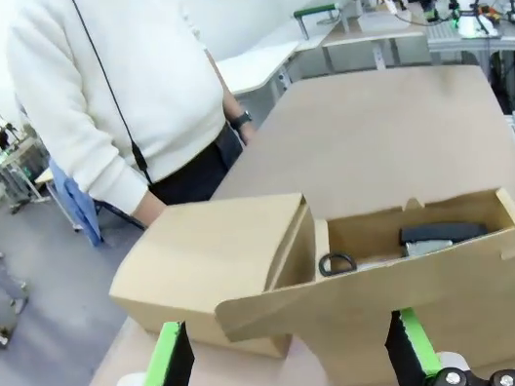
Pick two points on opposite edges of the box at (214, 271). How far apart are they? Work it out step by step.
Physical span ≈ 19.4 cm
Endpoints: (200, 340), (229, 200)
Span in pixels = √((229 - 200)² + (340 - 200)²) = 143 px
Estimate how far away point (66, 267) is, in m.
2.253
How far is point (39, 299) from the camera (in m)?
2.094
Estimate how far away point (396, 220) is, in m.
0.410
